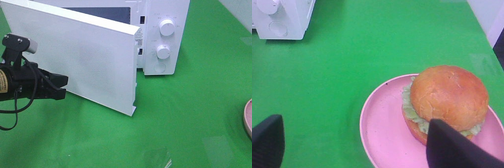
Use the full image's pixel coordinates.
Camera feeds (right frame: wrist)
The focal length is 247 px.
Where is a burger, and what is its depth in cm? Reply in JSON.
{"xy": [445, 100], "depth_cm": 28.7}
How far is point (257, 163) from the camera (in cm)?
8.8
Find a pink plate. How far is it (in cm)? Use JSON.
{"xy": [387, 143], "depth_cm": 36.5}
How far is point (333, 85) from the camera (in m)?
0.45
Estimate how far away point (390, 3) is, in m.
0.63
